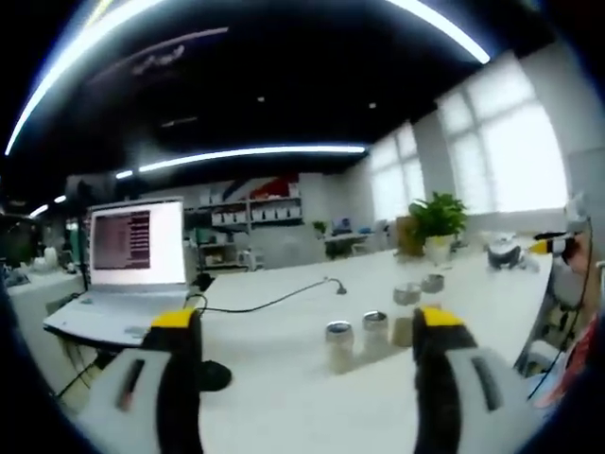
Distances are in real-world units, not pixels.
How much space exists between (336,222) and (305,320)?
322.2 cm

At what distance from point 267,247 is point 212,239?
4.04 meters

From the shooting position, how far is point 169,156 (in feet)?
10.34

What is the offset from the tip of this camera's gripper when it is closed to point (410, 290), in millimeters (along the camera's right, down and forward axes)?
(187, 68, 181)

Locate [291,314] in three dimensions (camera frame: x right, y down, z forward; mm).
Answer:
(-48, 263, 535)

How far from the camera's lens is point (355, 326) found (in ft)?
1.39

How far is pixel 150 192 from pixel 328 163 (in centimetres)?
538.3

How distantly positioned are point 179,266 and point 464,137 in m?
3.10

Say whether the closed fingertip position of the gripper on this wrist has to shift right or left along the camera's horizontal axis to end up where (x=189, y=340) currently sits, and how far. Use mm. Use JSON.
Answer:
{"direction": "left", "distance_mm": 55}

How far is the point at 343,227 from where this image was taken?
3.66 meters

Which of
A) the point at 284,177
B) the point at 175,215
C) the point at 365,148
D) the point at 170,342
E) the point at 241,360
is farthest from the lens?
the point at 284,177

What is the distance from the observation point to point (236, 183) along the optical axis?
5223mm

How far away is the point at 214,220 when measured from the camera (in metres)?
4.94

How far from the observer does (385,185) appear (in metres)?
3.98

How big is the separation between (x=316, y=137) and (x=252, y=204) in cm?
250.3

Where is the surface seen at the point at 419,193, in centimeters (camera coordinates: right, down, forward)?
(193.4, -54.2, 301.4)

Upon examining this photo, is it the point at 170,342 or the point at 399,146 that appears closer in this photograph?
the point at 170,342

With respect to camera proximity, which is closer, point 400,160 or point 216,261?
point 400,160

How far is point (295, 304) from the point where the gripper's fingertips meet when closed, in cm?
53.4

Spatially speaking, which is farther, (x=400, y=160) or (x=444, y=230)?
(x=400, y=160)

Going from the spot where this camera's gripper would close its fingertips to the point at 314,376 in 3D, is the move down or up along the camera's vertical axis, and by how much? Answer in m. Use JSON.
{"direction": "down", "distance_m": 0.207}

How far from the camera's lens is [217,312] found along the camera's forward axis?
0.55m

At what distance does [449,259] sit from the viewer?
85.4 cm

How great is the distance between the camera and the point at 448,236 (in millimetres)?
842

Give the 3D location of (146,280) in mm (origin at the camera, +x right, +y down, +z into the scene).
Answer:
(-403, 139, 354)

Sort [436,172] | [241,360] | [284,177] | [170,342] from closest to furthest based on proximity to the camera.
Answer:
[170,342]
[241,360]
[436,172]
[284,177]

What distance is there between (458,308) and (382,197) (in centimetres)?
406.1
